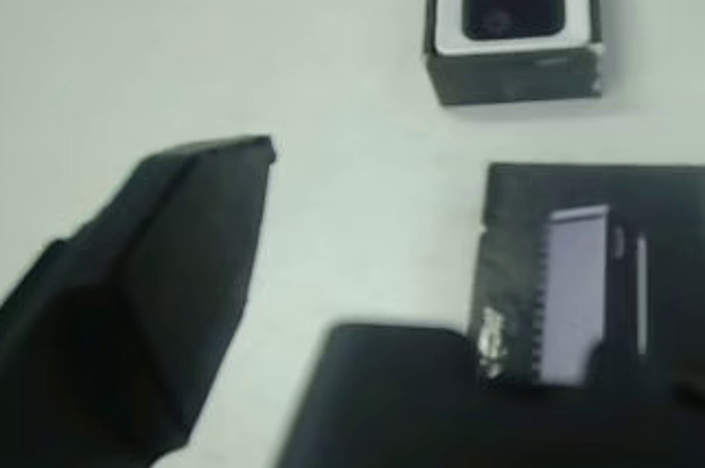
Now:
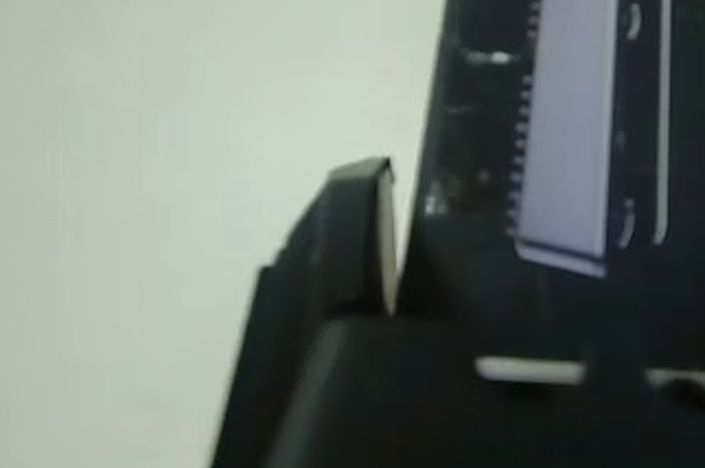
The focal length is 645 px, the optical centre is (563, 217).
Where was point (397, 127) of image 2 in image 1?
[239, 117]
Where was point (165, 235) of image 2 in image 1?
out of view
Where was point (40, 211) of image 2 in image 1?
out of view
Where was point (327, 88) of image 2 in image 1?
[151, 93]
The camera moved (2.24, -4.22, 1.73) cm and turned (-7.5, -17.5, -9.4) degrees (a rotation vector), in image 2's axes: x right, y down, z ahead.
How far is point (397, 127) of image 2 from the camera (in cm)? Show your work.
Same point in image 1: (239, 117)
Lens distortion: small
With the camera's turn undone = (239, 117) rotated by (7.5, 17.5, 9.4) degrees = (477, 8)
Parallax in y = 8 − 127 = -119 px
Pixels from centre = 8 − 217 = -209 px
Depth = (focal length × move down − pixels from centre × move ahead) / parallax = (645 × (-4.22) − (-209) × 1.73) / (-119) = (-2721.9 − (-361.57)) / (-119) = -2360.33 / (-119) = 19.8 cm
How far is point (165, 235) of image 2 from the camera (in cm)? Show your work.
Same point in image 1: out of view, so can't triangulate
Depth ≈ 20.9 cm
